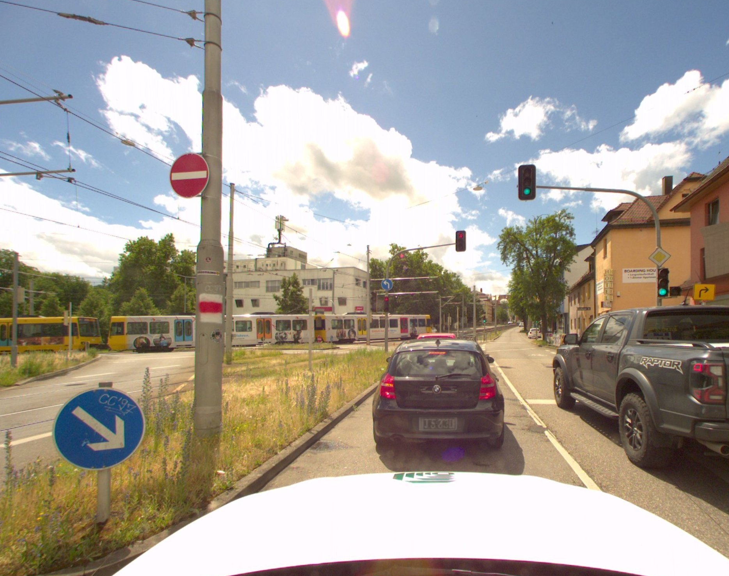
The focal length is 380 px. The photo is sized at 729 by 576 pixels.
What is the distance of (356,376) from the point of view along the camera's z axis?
10.6 m

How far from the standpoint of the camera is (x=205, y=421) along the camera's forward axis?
506 centimetres

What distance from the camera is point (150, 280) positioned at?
72981mm

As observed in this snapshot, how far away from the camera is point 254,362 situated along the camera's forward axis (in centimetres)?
1921

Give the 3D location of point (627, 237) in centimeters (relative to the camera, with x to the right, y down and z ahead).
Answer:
(1821, -348, 2424)

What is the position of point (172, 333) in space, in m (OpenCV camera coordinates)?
(-17.74, 4.41, 38.42)

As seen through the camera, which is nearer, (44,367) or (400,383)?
(400,383)

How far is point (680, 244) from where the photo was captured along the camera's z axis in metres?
23.0

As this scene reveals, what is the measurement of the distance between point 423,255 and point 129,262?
53100mm

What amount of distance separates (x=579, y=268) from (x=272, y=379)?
150ft

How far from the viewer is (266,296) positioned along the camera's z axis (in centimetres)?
7750

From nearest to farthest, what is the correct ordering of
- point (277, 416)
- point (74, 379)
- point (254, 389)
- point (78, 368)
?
1. point (277, 416)
2. point (254, 389)
3. point (74, 379)
4. point (78, 368)

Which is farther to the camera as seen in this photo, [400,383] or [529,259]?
[529,259]

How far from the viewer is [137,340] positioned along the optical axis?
3753 centimetres

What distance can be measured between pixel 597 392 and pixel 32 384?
15961 mm

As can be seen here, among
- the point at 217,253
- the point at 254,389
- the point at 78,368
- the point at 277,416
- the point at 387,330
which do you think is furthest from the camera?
the point at 387,330

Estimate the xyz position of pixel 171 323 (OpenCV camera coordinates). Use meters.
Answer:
(-17.78, 3.50, 38.50)

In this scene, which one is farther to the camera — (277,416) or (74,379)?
(74,379)

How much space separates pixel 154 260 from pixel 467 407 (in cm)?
8073

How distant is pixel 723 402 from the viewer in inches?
98.9

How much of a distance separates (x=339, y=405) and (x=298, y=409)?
90 centimetres

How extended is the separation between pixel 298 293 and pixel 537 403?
6947cm

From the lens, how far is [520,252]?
37672 mm
